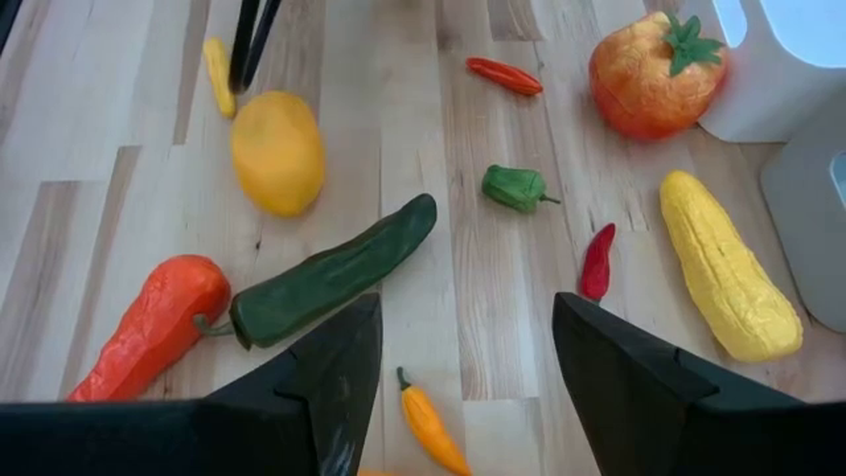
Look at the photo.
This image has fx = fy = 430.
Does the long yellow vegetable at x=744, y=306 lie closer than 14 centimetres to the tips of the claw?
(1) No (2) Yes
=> 1
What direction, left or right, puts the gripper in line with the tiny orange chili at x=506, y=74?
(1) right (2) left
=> 1
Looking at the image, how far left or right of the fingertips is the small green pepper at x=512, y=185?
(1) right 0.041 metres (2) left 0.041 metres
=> 1
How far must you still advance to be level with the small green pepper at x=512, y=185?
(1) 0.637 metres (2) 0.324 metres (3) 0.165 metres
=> 3
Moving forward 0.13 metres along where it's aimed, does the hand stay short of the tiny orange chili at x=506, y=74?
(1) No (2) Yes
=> 2
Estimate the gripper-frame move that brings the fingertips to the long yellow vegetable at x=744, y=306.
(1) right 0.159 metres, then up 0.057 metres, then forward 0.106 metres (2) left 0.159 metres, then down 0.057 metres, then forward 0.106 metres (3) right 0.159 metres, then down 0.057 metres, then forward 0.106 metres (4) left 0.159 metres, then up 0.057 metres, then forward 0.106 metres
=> 3
